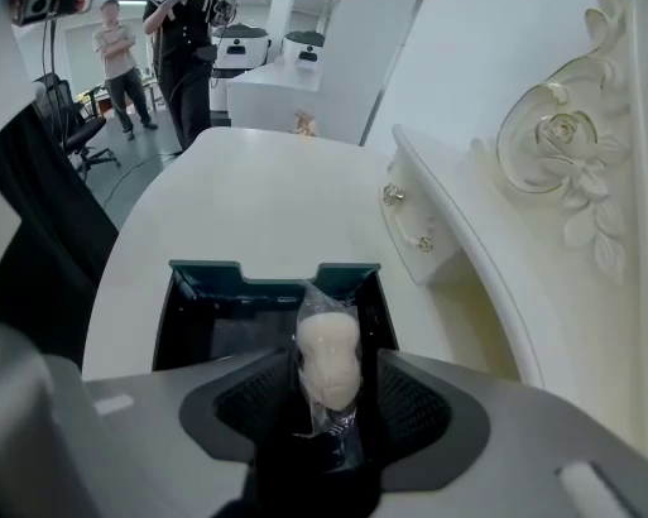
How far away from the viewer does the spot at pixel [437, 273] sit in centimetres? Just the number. 18.1
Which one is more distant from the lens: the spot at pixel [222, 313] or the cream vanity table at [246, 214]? cream vanity table at [246, 214]
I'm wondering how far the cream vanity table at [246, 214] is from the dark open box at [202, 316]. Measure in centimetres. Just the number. 12.8
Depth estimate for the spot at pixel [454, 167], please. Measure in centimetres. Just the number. 18.3
